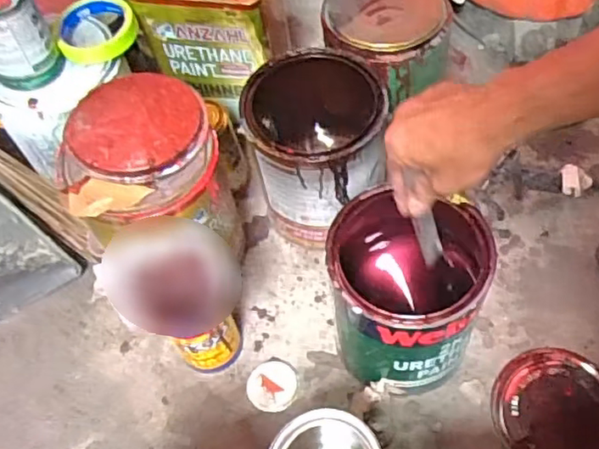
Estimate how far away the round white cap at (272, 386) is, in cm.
72.8
